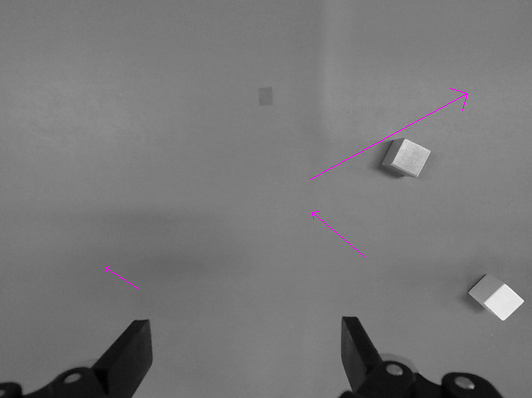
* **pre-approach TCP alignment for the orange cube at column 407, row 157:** right by 233 mm, up by 105 mm
